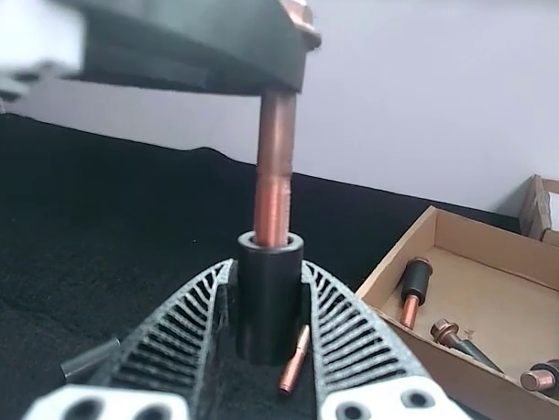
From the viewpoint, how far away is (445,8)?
0.381 metres

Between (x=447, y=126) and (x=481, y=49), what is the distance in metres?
0.079

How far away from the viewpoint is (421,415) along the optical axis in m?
0.072

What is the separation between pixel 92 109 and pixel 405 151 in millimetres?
458

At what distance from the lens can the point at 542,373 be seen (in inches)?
9.23

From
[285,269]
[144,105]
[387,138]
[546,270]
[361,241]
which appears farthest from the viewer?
[144,105]

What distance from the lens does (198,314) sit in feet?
0.346

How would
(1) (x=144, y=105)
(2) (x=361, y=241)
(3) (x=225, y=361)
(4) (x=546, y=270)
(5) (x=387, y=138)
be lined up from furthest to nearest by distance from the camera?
(1) (x=144, y=105), (5) (x=387, y=138), (2) (x=361, y=241), (4) (x=546, y=270), (3) (x=225, y=361)

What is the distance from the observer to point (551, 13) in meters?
0.349

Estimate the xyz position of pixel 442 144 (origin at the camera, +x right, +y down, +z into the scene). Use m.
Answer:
(0.176, -0.071, 0.442)

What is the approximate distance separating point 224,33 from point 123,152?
54.8 cm

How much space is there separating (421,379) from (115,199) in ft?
1.439

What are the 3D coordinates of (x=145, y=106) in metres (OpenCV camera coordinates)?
(-0.186, -0.143, 0.584)

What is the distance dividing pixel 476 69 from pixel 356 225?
190 mm

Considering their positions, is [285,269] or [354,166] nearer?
[285,269]

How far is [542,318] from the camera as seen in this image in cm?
30.8

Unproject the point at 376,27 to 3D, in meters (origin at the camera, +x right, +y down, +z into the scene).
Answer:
(0.097, -0.184, 0.414)

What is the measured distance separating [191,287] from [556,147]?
1.368 feet

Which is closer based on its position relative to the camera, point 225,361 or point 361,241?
point 225,361

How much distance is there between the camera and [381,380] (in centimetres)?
8.4

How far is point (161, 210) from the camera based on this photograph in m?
0.446

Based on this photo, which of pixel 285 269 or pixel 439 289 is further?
pixel 439 289

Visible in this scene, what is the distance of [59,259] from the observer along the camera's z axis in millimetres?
369
